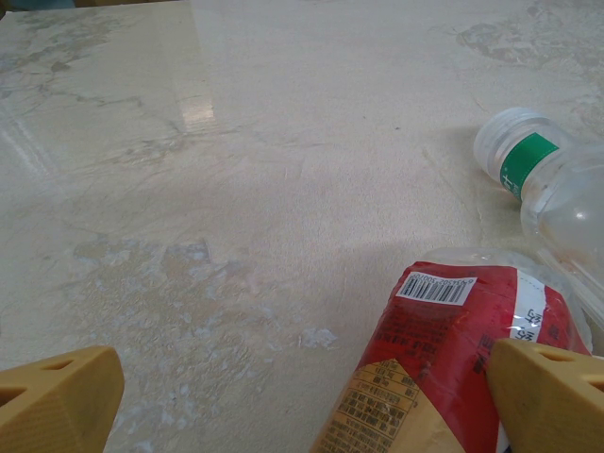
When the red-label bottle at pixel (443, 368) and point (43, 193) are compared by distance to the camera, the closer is the red-label bottle at pixel (443, 368).
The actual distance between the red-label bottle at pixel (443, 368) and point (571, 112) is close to 26.3 centimetres.
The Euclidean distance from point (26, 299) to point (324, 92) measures 23.3 centimetres.
